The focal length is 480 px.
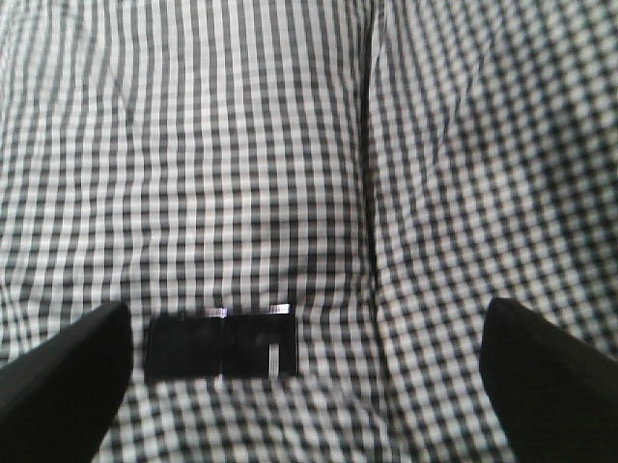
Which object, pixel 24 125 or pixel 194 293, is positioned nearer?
pixel 194 293

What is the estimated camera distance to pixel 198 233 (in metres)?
0.54

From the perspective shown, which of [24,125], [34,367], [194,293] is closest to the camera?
[34,367]

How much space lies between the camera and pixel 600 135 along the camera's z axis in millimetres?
534

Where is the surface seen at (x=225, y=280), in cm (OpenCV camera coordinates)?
(-9.9, 7.1, 53.0)

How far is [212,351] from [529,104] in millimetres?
468

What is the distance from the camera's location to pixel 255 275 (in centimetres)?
52.6

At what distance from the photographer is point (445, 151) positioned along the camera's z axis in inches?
24.35

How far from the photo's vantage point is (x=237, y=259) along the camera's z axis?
532 millimetres

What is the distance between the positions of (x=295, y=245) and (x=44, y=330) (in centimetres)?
27.4

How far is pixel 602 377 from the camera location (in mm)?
85

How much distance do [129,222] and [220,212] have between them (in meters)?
0.10

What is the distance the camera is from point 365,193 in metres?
0.61

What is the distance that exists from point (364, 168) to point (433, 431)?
1.049ft

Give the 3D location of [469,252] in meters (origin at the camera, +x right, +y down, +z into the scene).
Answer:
(0.186, 0.043, 0.581)

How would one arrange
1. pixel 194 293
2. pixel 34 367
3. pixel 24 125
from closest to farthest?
pixel 34 367 < pixel 194 293 < pixel 24 125

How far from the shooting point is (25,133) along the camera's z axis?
0.60 m

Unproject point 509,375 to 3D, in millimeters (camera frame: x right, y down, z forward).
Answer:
(44, 36, 109)

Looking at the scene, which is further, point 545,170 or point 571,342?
point 545,170

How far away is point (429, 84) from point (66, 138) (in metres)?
0.48

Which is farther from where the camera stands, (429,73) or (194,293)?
(429,73)

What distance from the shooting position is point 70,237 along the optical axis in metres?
0.55

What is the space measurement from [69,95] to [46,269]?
23.2 centimetres
